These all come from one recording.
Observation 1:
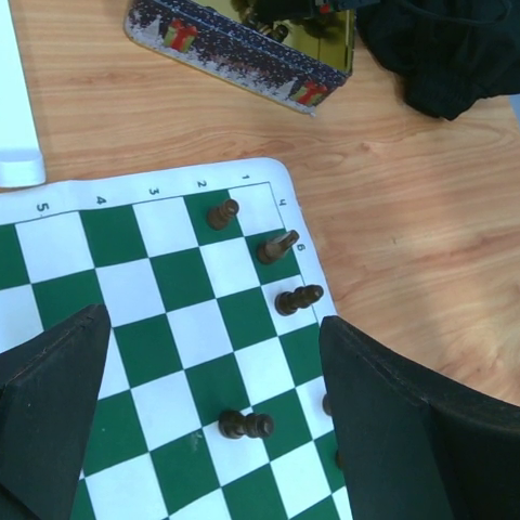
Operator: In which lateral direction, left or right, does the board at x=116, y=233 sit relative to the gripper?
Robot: left
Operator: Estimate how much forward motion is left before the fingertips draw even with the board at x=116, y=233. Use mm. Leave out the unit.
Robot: 122
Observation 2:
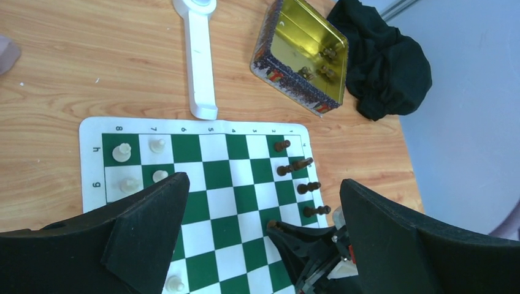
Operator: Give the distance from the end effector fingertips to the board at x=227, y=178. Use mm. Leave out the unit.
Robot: 214
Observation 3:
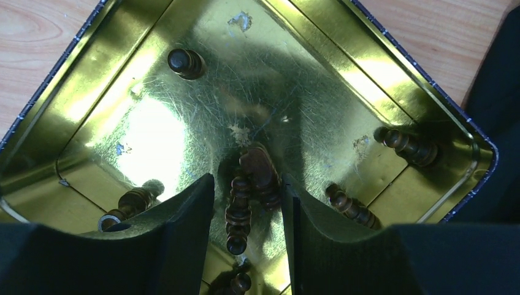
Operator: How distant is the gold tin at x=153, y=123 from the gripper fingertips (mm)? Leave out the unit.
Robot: 66
